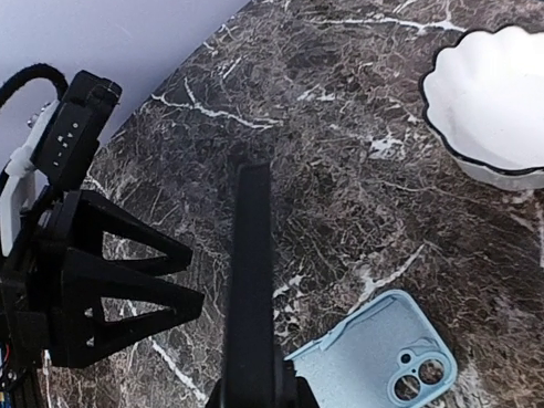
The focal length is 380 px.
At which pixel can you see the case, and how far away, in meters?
[374,366], 0.220 meters

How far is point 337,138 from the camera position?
1.085ft

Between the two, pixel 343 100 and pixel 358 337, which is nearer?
pixel 358 337

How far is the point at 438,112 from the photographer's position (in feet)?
0.813

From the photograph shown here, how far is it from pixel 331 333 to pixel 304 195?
0.121 m

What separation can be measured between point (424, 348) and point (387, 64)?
26.3cm

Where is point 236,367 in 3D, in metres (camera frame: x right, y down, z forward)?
(-0.006, 0.029, 0.062)

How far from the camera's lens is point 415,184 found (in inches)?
10.68

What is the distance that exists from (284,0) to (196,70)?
0.171 metres

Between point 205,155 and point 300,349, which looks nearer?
point 300,349

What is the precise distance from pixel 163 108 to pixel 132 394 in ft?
1.256

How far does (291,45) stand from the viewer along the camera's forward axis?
0.440m

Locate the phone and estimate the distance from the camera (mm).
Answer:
[251, 289], 71 mm

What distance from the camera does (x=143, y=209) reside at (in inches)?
16.69

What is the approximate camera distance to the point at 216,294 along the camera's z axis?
0.313m

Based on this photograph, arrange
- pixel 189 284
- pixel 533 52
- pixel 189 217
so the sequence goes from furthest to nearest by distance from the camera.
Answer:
1. pixel 189 217
2. pixel 189 284
3. pixel 533 52

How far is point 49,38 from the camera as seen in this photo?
47.2cm

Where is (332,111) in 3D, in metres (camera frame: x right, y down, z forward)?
(0.058, -0.088, 0.351)

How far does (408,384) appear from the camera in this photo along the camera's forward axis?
0.674 ft
